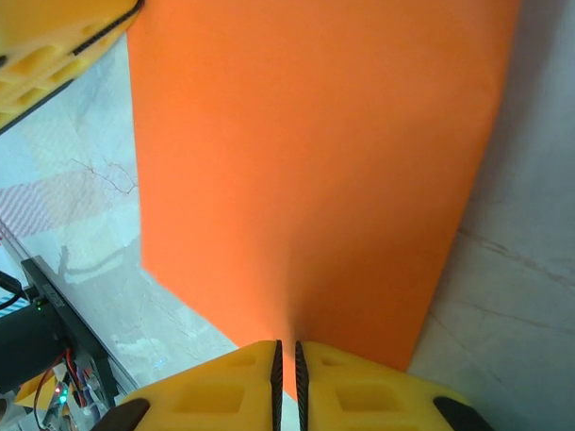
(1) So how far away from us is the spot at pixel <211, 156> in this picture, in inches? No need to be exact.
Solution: Somewhere near 4 inches.
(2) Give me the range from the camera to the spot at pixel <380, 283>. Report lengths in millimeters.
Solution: The camera is 68 millimeters from the spot at pixel <380, 283>.
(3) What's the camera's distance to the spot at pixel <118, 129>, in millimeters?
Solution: Close to 126 millimeters.
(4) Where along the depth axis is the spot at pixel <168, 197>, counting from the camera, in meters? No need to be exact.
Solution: Depth: 0.12 meters.
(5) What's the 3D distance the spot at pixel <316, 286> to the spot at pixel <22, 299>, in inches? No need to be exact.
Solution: Just about 16 inches.
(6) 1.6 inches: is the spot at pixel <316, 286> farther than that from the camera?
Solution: Yep.
